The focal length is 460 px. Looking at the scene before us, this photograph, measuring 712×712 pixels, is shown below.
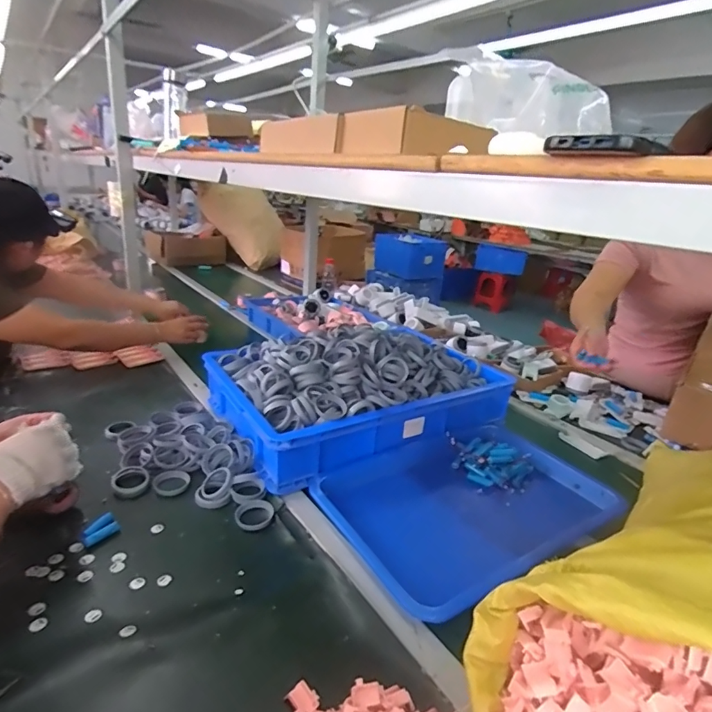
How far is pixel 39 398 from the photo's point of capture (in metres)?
1.112

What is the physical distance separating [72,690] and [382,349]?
0.708 m

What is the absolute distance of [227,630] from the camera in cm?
56.5

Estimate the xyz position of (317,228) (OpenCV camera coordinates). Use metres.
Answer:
(-0.157, -0.524, 1.909)

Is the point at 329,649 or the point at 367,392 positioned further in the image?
the point at 367,392

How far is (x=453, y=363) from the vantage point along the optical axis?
1104mm

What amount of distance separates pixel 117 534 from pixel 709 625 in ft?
2.357

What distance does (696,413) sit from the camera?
99.4cm

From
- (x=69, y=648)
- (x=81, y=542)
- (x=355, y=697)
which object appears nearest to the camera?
(x=355, y=697)

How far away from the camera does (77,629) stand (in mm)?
556

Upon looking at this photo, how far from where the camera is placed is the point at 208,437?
90.1 centimetres

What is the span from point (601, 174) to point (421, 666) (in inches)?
21.69

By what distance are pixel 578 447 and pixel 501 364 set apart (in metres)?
0.352

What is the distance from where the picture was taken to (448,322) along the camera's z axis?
1.675 meters

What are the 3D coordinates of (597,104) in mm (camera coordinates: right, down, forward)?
(341, -355, 655)

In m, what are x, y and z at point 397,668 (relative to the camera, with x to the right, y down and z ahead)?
(0.048, 0.361, 0.536)

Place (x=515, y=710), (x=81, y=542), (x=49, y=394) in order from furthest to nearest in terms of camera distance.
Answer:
(x=49, y=394) > (x=81, y=542) > (x=515, y=710)

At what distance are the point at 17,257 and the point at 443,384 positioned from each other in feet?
3.614

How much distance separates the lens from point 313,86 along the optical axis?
67.96 inches

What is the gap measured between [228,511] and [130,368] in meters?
0.711

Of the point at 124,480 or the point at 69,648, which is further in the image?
the point at 124,480

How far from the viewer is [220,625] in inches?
22.52
